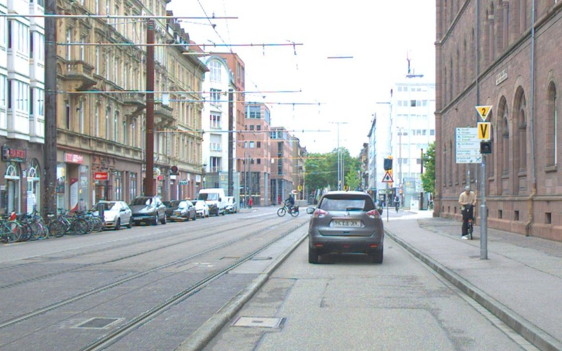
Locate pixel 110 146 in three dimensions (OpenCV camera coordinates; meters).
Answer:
(-11.75, -1.88, 59.09)

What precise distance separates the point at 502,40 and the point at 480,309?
27823mm

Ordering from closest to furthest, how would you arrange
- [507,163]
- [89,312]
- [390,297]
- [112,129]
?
1. [89,312]
2. [390,297]
3. [507,163]
4. [112,129]

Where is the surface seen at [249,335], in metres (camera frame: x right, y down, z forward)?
(-0.36, 1.74, 9.50)

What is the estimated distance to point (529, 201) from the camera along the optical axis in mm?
29779

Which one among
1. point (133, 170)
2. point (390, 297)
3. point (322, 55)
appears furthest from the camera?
point (133, 170)

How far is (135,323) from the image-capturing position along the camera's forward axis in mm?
9692

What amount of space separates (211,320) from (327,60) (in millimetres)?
44095

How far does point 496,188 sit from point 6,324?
100 feet

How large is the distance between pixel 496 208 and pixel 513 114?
191 inches

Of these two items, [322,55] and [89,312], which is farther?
[322,55]

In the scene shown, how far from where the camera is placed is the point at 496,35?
37.4m

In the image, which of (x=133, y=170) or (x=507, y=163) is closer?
(x=507, y=163)

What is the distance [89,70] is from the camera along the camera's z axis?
169ft

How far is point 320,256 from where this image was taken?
19.1 metres

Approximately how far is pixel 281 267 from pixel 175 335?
980 cm

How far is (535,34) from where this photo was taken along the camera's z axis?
29.6 meters

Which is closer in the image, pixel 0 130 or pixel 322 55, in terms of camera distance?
pixel 0 130

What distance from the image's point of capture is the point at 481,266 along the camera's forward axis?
56.9 feet

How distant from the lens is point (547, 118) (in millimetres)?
28100

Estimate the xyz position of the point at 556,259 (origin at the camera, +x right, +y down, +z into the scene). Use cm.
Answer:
(617, 180, 1816)

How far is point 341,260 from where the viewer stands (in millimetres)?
20842

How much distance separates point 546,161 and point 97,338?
884 inches
